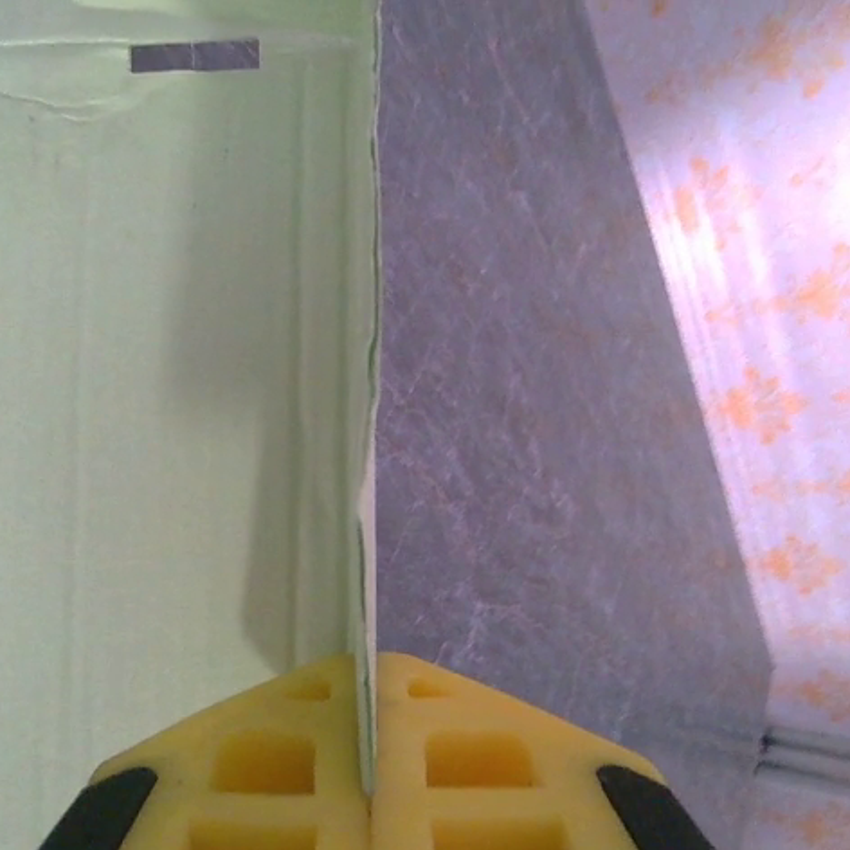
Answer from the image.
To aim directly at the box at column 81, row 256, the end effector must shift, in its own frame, up.
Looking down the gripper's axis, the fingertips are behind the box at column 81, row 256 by 9 cm.
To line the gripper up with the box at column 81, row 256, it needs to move 7 cm left.
